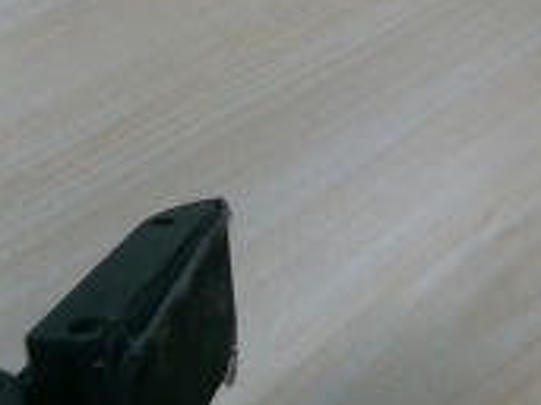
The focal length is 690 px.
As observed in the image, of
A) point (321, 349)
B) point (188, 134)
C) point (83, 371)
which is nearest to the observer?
point (83, 371)

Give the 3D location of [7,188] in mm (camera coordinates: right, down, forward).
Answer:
(-52, -3, 153)

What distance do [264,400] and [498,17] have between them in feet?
0.394

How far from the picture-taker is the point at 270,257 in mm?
145

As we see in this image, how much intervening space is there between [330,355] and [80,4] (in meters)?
0.108

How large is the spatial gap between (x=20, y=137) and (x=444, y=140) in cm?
9.3

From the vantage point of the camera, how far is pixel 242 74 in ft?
0.558

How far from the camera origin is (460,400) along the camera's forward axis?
5.06 inches

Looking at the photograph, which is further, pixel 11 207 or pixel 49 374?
pixel 11 207

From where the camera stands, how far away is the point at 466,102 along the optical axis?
166mm

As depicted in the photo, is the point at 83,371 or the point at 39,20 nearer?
the point at 83,371

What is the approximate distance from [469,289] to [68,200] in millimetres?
85

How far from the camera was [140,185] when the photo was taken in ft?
0.505

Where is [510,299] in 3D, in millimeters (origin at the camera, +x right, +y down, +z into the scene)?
(51, 21, 139)

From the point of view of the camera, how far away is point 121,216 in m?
0.150

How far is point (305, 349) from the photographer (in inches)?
5.30

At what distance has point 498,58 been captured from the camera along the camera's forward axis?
0.174m

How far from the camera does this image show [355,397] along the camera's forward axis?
130mm

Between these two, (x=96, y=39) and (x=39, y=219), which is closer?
(x=39, y=219)

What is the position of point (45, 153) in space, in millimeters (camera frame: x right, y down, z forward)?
(-46, -10, 158)

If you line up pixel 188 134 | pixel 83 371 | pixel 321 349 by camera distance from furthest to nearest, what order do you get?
pixel 188 134, pixel 321 349, pixel 83 371

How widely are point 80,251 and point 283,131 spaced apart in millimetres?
50
